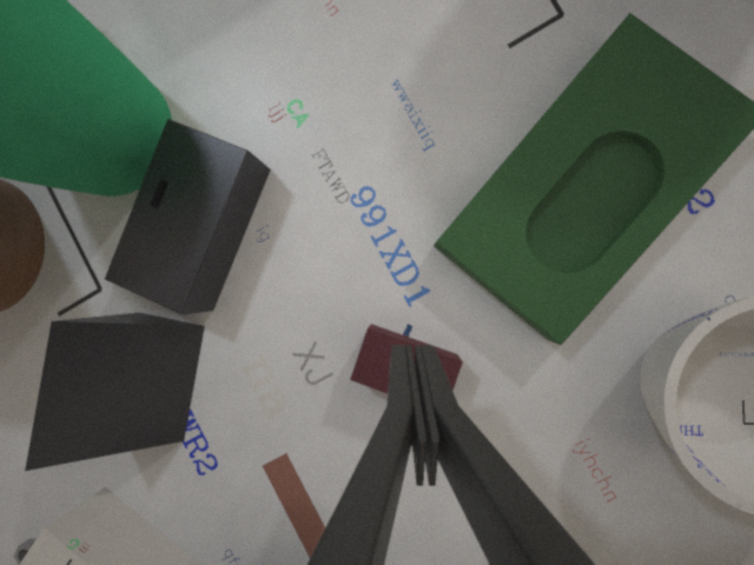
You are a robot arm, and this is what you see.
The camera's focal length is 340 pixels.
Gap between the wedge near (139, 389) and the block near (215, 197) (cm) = 0.8
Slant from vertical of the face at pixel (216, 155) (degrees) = 90
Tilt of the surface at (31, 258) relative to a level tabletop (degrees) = 88
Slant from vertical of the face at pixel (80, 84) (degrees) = 3
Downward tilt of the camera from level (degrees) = 85
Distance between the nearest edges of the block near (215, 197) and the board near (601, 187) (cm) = 8.1
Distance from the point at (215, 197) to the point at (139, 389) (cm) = 8.6
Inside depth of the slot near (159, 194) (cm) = 0.5
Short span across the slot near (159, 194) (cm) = 0.4
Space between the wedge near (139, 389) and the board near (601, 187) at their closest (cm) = 11.0
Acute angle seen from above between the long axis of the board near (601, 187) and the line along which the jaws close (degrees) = 50
